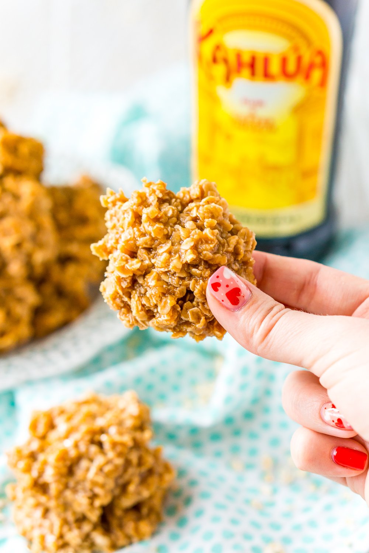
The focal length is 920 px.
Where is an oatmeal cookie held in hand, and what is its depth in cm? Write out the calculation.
Location: (170, 255)
Edge pixels: (150, 326), (195, 182)
Size in pixels = sqrt((195 - 150)**2 + (326 - 182)**2) = 151 px
Actual size ~ 5.5 cm
Distance = focal length * actual size / size in pixels = 920 * 5.5 / 151 = 33.5 cm
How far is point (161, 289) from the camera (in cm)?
32.9
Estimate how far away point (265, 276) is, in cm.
39.0
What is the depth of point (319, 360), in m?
0.32
